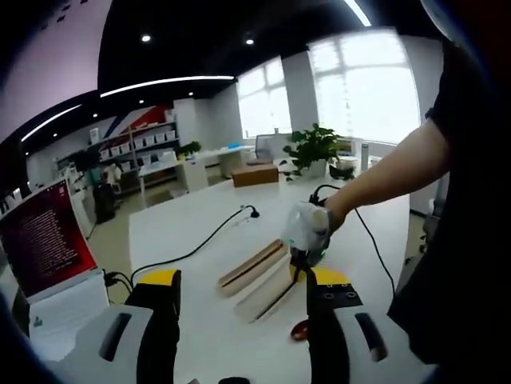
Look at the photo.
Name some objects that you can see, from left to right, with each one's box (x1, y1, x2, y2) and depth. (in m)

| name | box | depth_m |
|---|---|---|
| white storage bin | [110, 146, 121, 157] | 3.918 |
| white storage bin | [121, 162, 131, 172] | 4.176 |
| white storage bin | [134, 138, 145, 149] | 4.226 |
| white storage bin | [145, 135, 155, 146] | 4.374 |
| white storage bin | [156, 133, 166, 143] | 4.535 |
| green potted plant | [176, 141, 202, 158] | 3.259 |
| brown cardboard box | [232, 165, 279, 187] | 1.087 |
| office chair | [247, 134, 291, 166] | 3.105 |
| green potted plant | [283, 123, 351, 178] | 1.043 |
| red oval object | [291, 320, 308, 342] | 0.225 |

